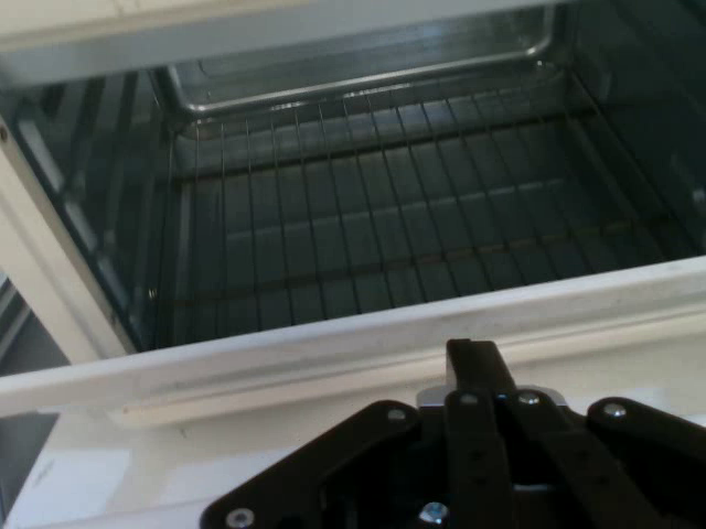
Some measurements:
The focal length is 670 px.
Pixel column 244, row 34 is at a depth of 25.6 centimetres.
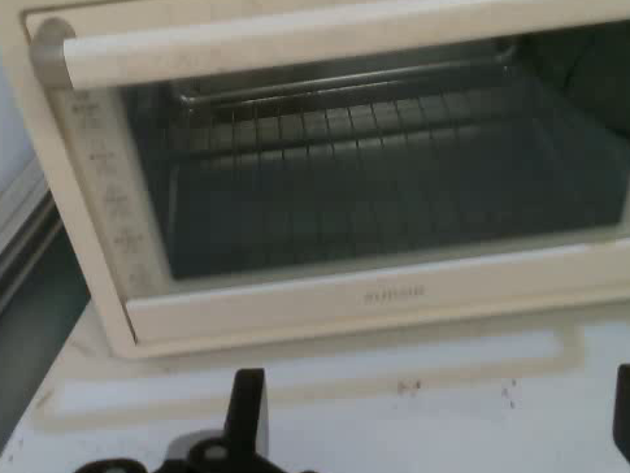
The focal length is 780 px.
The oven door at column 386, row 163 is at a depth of 71.7 centimetres.
